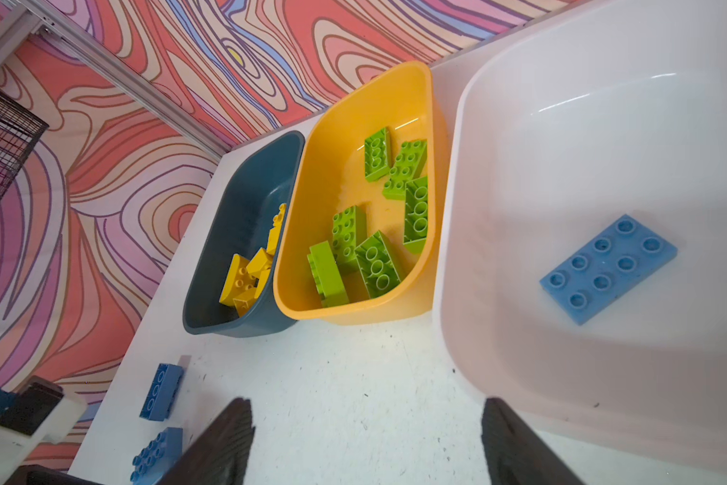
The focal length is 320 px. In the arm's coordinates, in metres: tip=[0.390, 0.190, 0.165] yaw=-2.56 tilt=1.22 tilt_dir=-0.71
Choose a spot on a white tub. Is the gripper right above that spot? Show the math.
White tub: at (568, 94)
Spot straight below the gripper: (508, 457)
Offset right in the picture ~ 0.116 m
Offset up in the picture ~ 0.222 m
Picture right, in the arm's axes = (cos(yaw), sin(yaw)) = (cos(-2.56), sin(-2.56)) = (-0.836, -0.549)
Picture up, in the arm's axes = (-sin(yaw), cos(yaw)) = (0.549, -0.836)
Move = offset right * picture right + offset up * picture up = 0.116 * (-0.836, -0.549) + 0.222 * (0.549, -0.836) = (0.025, -0.249) m
New position = tip + move = (0.390, 0.190) + (0.025, -0.249) = (0.415, -0.059) m
Distance to move = sqrt(0.025**2 + (-0.249)**2) = 0.250 m
Lined up (within 0.02 m)? 0.250 >= 0.02, so no
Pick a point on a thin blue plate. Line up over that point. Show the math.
Thin blue plate: at (608, 269)
Spot straight below the gripper: (508, 457)
Offset right in the picture ~ 0.087 m
Offset up in the picture ~ 0.083 m
Picture right, in the arm's axes = (cos(yaw), sin(yaw)) = (cos(-2.56), sin(-2.56)) = (-0.836, -0.549)
Picture up, in the arm's axes = (-sin(yaw), cos(yaw)) = (0.549, -0.836)
Move = offset right * picture right + offset up * picture up = 0.087 * (-0.836, -0.549) + 0.083 * (0.549, -0.836) = (-0.027, -0.117) m
New position = tip + move = (0.390, 0.190) + (-0.027, -0.117) = (0.363, 0.073) m
Distance to move = sqrt((-0.027)**2 + (-0.117)**2) = 0.120 m
Already lined up (within 0.02 m)? 0.120 >= 0.02, so no
